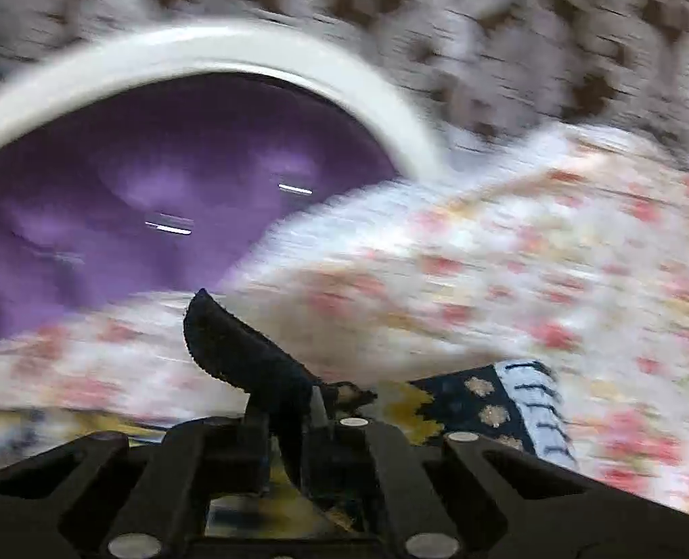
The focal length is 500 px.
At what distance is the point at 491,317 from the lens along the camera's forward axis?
29.2 centimetres

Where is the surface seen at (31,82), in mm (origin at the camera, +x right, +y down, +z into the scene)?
(-236, -155, 313)

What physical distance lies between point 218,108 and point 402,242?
0.163 meters

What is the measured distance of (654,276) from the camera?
28.4cm

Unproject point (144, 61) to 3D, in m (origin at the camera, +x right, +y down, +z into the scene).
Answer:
(-0.143, -0.162, 0.327)

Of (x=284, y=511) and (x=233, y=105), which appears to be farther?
(x=233, y=105)

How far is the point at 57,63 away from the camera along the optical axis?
31.4 centimetres

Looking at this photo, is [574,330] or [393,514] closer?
[393,514]

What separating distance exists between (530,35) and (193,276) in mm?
343

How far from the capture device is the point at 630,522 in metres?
0.057

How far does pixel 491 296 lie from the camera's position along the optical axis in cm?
30.6

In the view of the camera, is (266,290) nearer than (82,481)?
No

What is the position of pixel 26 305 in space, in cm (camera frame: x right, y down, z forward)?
(-26.7, 2.1, 36.6)

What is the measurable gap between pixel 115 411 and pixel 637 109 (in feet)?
1.557

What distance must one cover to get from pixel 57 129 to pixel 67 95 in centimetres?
2.7

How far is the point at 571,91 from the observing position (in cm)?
41.1

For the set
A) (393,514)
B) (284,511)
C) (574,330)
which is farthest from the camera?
(574,330)

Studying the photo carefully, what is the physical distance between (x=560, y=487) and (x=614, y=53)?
0.408 m

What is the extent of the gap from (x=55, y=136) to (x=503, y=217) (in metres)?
0.338

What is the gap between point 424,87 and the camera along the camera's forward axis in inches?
15.50

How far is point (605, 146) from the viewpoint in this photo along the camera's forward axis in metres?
0.382

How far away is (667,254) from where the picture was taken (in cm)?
29.4

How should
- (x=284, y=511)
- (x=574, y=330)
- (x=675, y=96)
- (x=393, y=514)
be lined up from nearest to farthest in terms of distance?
(x=393, y=514), (x=284, y=511), (x=574, y=330), (x=675, y=96)
